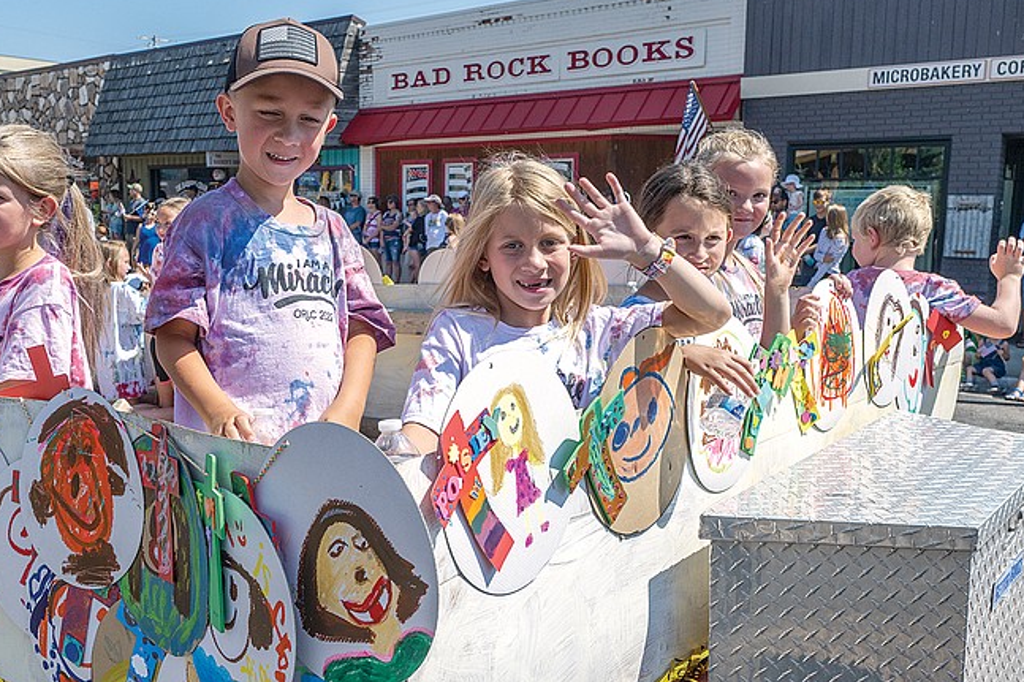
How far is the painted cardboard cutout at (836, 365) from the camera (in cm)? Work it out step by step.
Edges: (827, 281), (827, 431)
Actual span ≈ 39.0 cm
Apparent span = 431 - 281 = 150 px
Focal length ≈ 1060 px
Depth = focal length × actual span / apparent span = 1060 × 39.0 / 150 = 275.6 cm
